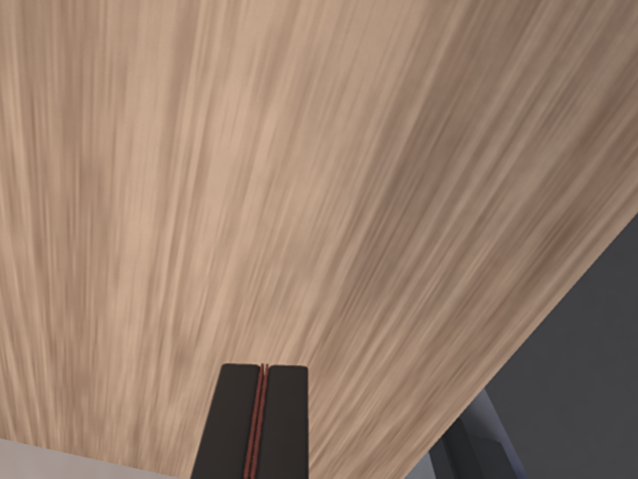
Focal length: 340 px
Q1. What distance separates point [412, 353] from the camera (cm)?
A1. Approximately 27.1 centimeters.

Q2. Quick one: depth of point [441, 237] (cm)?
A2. Maybe 22.2 centimeters.

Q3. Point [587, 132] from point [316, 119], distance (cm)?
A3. Somewhere around 14.9 centimeters.

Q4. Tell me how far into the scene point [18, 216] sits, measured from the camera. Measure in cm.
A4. Somewhere near 21.6 centimeters.

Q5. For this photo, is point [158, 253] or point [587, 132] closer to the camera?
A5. Point [587, 132], it seems.

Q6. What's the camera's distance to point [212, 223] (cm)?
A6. Around 21.8 centimeters.

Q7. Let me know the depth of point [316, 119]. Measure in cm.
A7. 18.8 centimeters or so.

